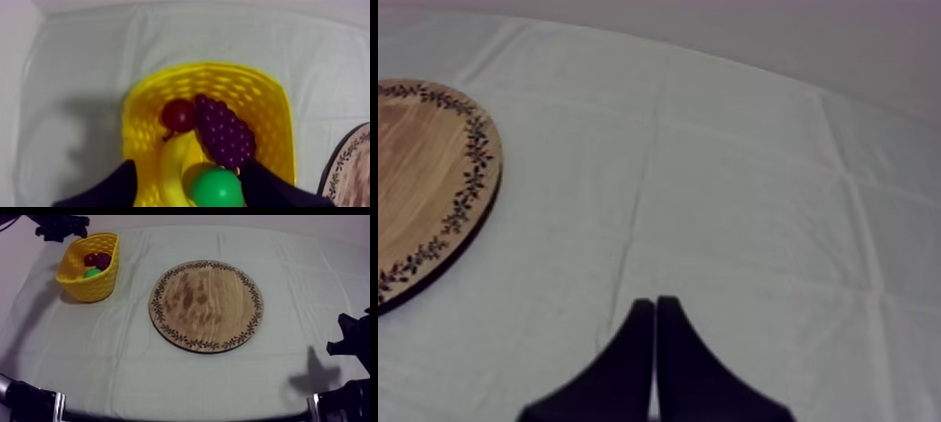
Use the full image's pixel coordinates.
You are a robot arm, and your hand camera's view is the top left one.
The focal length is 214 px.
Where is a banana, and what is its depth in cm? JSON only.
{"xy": [173, 165], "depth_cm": 29.3}
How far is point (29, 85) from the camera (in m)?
0.36
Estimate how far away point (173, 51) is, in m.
0.36
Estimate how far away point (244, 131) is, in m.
0.29
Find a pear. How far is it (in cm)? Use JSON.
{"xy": [215, 187], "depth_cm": 25.9}
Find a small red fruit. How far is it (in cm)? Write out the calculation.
Position in the image: (177, 115)
Edge pixels: (177, 99), (180, 132)
Apparent size = √((180 - 177)² + (132 - 99)²) = 33 px
Real size ≈ 4.8 cm
Distance from the camera = focal length · real size / apparent size = 214 · 4.8 / 33 = 31.1 cm
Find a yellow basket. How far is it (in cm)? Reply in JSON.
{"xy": [264, 99], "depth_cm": 25.3}
